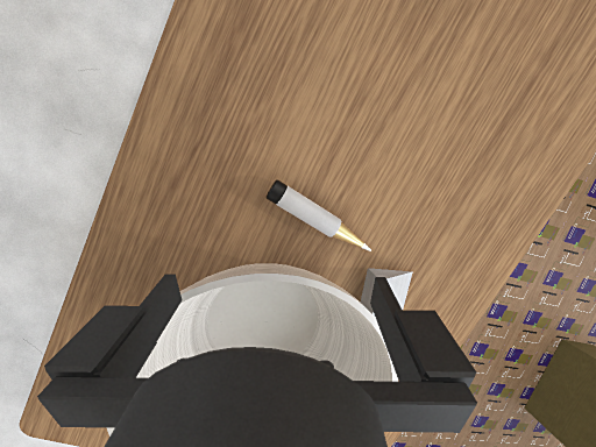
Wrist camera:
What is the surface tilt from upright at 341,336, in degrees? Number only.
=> 26
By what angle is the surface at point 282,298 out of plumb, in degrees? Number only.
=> 90
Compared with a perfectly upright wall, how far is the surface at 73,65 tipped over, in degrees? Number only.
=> 90
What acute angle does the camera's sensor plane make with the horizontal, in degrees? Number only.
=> 15
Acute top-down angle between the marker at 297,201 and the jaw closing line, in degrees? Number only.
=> 32
